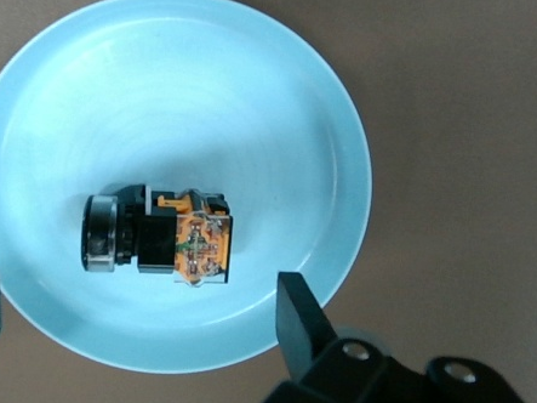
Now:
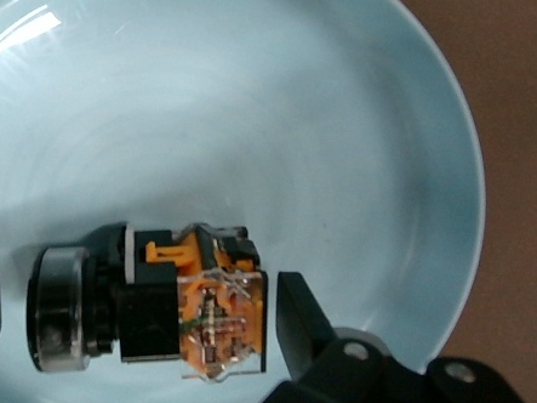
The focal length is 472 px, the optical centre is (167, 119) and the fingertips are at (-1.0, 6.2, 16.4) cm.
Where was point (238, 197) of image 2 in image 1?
[219, 173]
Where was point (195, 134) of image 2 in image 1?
[195, 129]
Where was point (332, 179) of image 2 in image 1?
[281, 166]
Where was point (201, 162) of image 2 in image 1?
[198, 147]
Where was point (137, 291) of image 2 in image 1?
[151, 220]
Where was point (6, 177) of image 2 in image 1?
[70, 147]
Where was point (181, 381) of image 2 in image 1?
[174, 285]
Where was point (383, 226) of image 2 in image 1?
[313, 200]
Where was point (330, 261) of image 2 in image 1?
[277, 221]
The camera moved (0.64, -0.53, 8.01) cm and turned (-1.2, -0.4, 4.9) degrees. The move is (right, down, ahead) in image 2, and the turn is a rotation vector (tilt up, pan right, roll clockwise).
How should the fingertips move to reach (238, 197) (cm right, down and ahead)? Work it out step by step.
In image 1: (219, 173)
Lens distortion: small
Corrected for the turn = (219, 173) rotated by (1.2, 0.4, -4.9) degrees = (226, 158)
Disparity in y = 158 - 197 = -39 px
Pixels from centre = 158 - 119 = 39 px
Depth = (focal length × move down - pixels from centre × move ahead) / disparity = (472 × (-0.53) - 39 × 8.01) / (-39) = (-250.16 - 312.39) / (-39) = -562.55 / (-39) = 14.4 cm
Right of the camera = (x - centre x) × depth / focal length = (238 - 167) × 14.4 / 472 = 2.2 cm
Down from the camera = (y - centre y) × depth / focal length = (197 - 119) × 14.4 / 472 = 2.4 cm
Offset = (right, down, depth) - fingertips = (2.2, 2.4, 14.4) - (-1.0, 6.2, 16.4) = (3.2, -3.8, -2.0) cm
Between the fingers? no
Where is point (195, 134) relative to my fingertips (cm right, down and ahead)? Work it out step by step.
In image 1: (195, 129)
Lens distortion: small
Corrected for the turn = (195, 129) rotated by (1.2, 0.4, -4.9) degrees = (199, 117)
Disparity in y = 117 - 134 = -17 px
Pixels from centre = 117 - 119 = -2 px
Depth = (focal length × move down - pixels from centre × move ahead) / disparity = (472 × (-0.53) - (-2) × 8.01) / (-17) = (-250.16 - (-16.02)) / (-17) = -234.14 / (-17) = 13.8 cm
Right of the camera = (x - centre x) × depth / focal length = (195 - 167) × 13.8 / 472 = 0.8 cm
Down from the camera = (y - centre y) × depth / focal length = (134 - 119) × 13.8 / 472 = 0.4 cm
Offset = (right, down, depth) - fingertips = (0.8, 0.4, 13.8) - (-1.0, 6.2, 16.4) = (1.8, -5.8, -2.6) cm
Between the fingers? no
